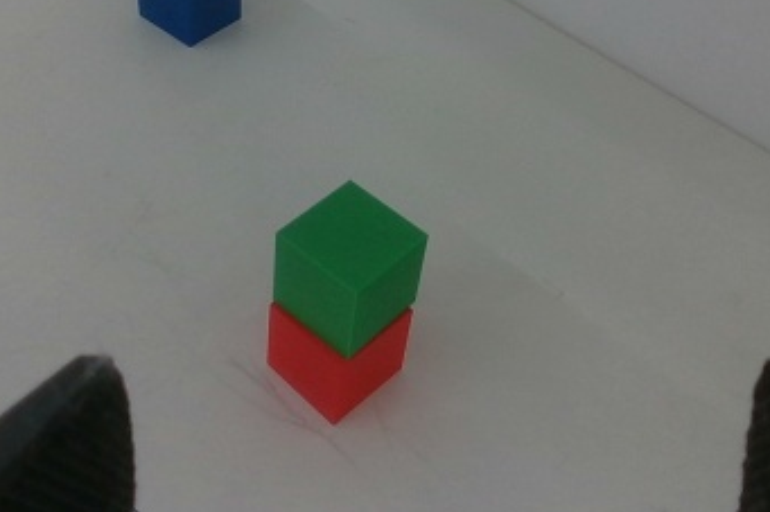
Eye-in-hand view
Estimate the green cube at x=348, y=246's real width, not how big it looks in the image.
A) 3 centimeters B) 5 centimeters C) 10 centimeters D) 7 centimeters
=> D
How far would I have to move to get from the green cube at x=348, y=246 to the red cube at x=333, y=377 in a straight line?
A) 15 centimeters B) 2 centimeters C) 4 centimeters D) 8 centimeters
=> D
